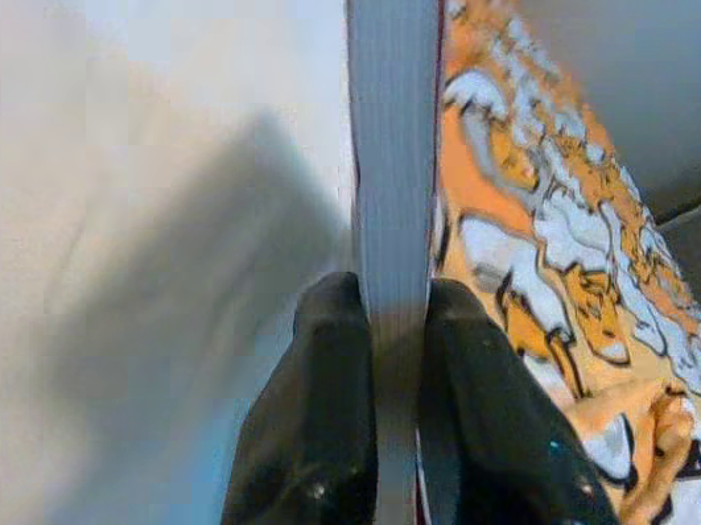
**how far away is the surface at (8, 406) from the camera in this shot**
15 cm

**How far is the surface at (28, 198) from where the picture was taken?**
17 cm

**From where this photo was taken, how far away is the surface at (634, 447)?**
32 cm

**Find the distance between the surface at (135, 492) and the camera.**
16 cm

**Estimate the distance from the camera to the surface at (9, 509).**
14 cm

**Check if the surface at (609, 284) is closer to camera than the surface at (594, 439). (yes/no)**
No

